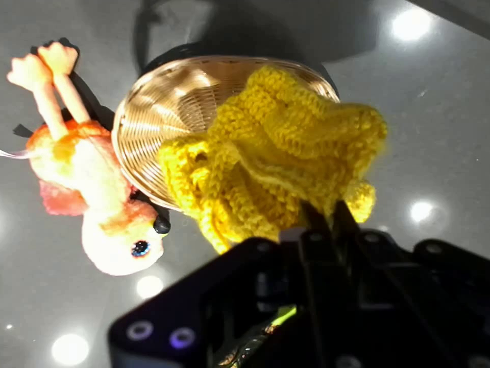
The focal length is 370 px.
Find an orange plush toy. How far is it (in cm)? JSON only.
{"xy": [85, 188], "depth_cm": 35.2}
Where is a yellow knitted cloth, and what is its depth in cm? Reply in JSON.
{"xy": [285, 151], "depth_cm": 17.5}
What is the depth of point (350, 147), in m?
0.161
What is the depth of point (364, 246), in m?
0.124
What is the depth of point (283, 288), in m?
0.122
